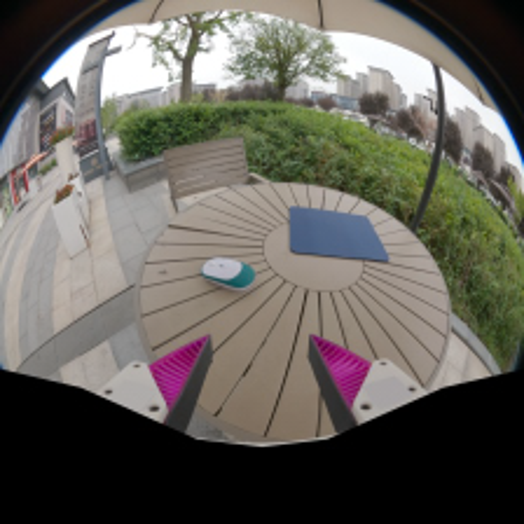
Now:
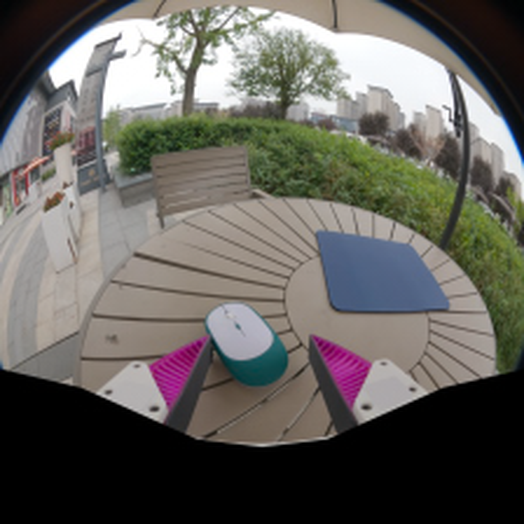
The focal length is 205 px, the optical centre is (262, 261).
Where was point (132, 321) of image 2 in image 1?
[174, 262]
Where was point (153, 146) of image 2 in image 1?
[155, 133]
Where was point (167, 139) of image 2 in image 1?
[168, 125]
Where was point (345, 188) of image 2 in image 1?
[335, 168]
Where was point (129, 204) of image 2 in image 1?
[135, 189]
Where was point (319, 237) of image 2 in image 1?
[291, 210]
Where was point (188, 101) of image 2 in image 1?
[186, 88]
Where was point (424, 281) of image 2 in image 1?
[368, 241]
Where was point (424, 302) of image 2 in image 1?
[363, 254]
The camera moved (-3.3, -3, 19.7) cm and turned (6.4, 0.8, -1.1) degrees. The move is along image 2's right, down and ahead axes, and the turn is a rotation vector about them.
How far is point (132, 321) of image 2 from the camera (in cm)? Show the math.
In image 1: (174, 262)
Lens distortion: too large to triangulate
Depth by eye ≈ 20.7 cm
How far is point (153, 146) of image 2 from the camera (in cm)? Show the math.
In image 1: (155, 133)
Lens distortion: too large to triangulate
Depth by eye ≈ 231.9 cm
